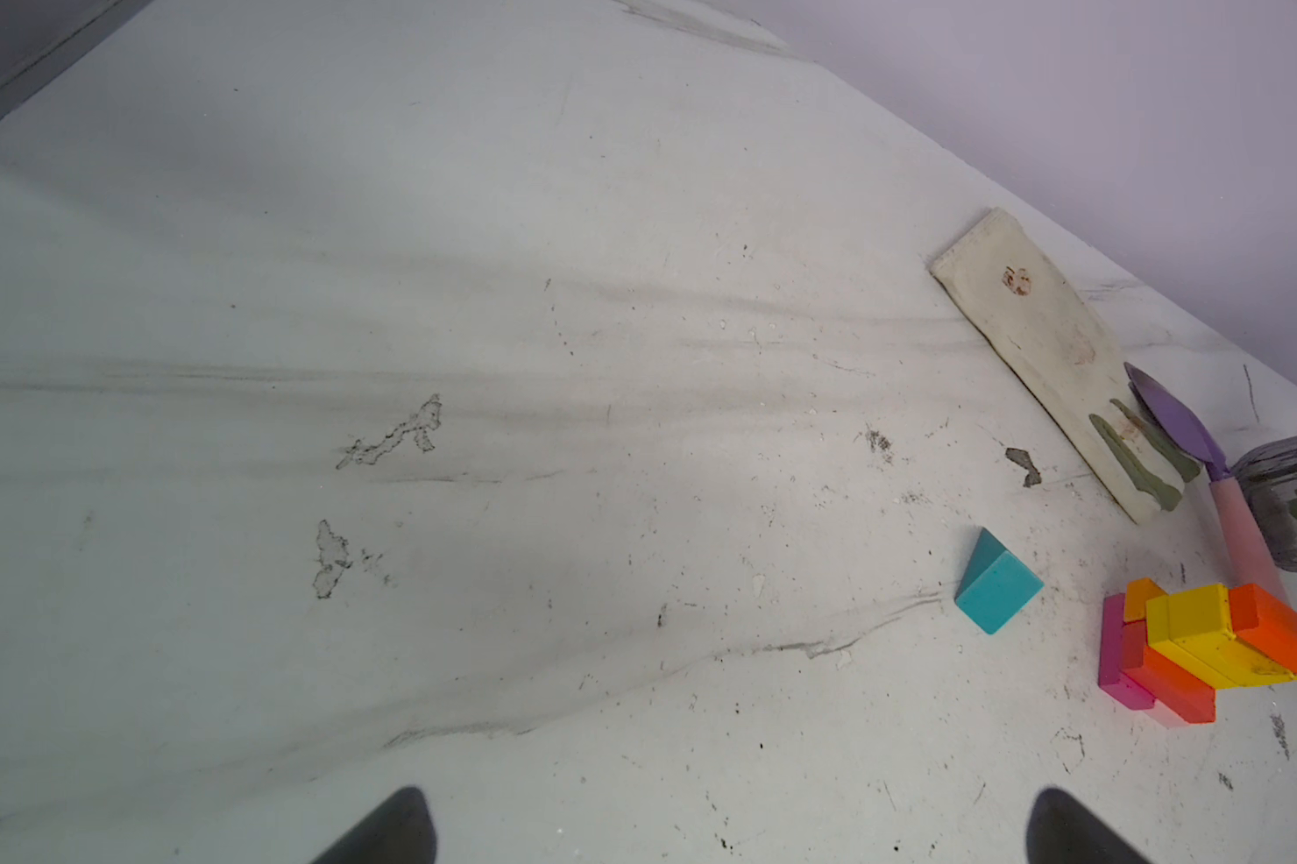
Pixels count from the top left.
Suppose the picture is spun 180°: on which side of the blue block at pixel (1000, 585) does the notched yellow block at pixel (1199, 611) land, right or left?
Left.

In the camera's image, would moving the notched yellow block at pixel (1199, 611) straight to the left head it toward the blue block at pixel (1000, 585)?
Yes.

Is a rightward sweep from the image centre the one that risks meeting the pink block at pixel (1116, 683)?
Yes.

